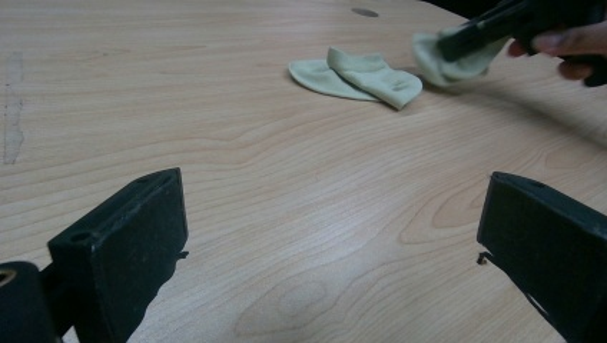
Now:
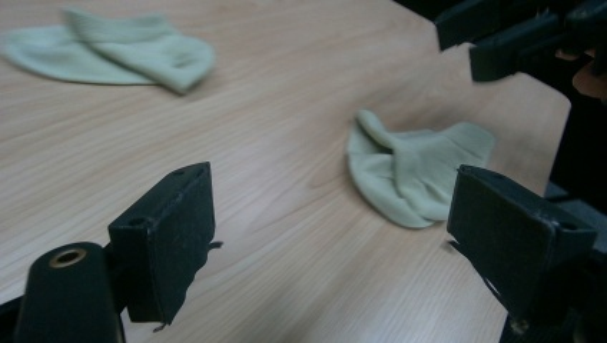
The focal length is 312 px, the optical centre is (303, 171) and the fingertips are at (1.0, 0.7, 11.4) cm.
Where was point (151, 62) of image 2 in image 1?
[376, 85]
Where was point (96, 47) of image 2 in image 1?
[342, 74]
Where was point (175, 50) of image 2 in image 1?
[391, 79]
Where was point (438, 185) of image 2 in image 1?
out of view
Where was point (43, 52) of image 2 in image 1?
[311, 74]
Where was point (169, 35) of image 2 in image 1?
[385, 68]
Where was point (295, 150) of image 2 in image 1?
[491, 159]
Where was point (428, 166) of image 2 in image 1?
out of view
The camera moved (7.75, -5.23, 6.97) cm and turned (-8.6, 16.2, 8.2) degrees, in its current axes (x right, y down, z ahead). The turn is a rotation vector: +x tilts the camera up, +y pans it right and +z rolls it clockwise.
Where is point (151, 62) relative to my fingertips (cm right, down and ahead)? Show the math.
Same point in image 1: (376, 85)
Lens distortion: small
Without the rotation = (376, 85) rotated by (8.6, -16.2, -8.2) degrees = (271, 31)
Parallax in x = 271 - 151 = 120 px
Pixels from centre = 271 - 303 = -32 px
Depth = (focal length * move right - pixels from centre * move ahead) / parallax = (312 * 7.75 - (-32) * 6.97) / 120 = (2418 - (-223.04)) / 120 = 2641.04 / 120 = 22.0 cm
Right of the camera ~ -10.9 cm
Down from the camera ~ -7.8 cm
Offset = (right, down, depth) - fingertips = (-10.9, -7.8, 22.0) - (1.0, 0.7, 11.4) = (-11.9, -8.5, 10.6) cm
Would the fingertips close on that exact spot? no
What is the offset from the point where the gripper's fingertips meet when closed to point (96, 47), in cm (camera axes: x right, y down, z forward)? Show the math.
Same point in image 1: (342, 74)
Lens distortion: small
Without the rotation = (342, 74) rotated by (8.6, -16.2, -8.2) degrees = (234, 20)
Parallax in x = 234 - 96 = 138 px
Pixels from centre = 234 - 303 = -69 px
Depth = (focal length * move right - pixels from centre * move ahead) / parallax = (312 * 7.75 - (-69) * 6.97) / 138 = (2418 - (-480.93)) / 138 = 2898.93 / 138 = 21.0 cm
Right of the camera ~ -14.1 cm
Down from the camera ~ -8.5 cm
Offset = (right, down, depth) - fingertips = (-14.1, -8.5, 21.0) - (1.0, 0.7, 11.4) = (-15.1, -9.2, 9.6) cm
Would the fingertips close on that exact spot? no
